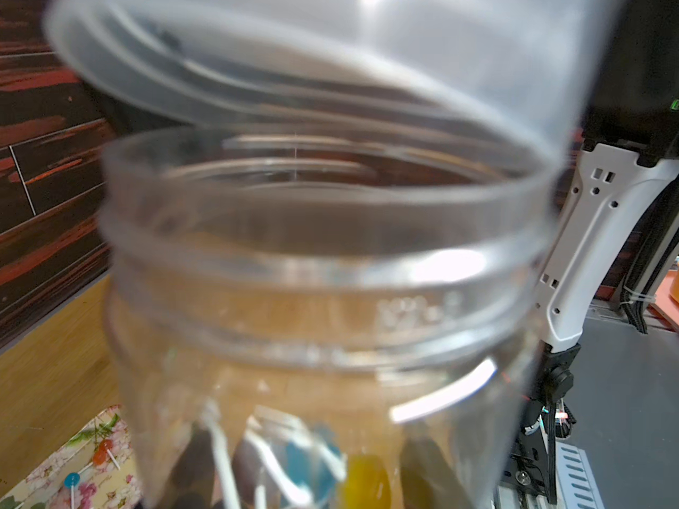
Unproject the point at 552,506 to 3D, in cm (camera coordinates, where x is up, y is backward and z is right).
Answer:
(-26.1, -41.9, 23.1)

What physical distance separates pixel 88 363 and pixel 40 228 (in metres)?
0.237

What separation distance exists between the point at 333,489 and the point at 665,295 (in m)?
0.902

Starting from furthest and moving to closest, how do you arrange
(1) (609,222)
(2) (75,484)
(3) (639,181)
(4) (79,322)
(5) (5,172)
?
1. (4) (79,322)
2. (5) (5,172)
3. (2) (75,484)
4. (1) (609,222)
5. (3) (639,181)

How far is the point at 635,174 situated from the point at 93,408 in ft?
2.078

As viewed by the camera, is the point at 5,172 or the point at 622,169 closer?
the point at 622,169

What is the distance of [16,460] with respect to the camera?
0.380 m

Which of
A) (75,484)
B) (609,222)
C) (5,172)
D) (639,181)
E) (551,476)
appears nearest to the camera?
(639,181)

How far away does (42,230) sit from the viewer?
55.5 cm

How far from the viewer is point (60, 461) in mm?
381

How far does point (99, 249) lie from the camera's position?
682 millimetres

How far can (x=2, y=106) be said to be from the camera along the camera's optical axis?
1.548 ft

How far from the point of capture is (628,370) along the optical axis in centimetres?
60.3

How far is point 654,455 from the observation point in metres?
0.486

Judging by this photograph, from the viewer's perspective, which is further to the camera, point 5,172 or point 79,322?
point 79,322

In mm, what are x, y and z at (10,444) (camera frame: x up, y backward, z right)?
(-219, -394, -404)

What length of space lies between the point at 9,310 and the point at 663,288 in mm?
1175

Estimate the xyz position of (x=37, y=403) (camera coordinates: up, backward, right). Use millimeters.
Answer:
(-190, -440, -409)

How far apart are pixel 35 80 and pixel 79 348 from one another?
0.401 meters

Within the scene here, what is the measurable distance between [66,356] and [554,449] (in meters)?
0.679

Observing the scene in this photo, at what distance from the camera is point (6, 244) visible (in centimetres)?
50.0

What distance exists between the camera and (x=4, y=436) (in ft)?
1.313
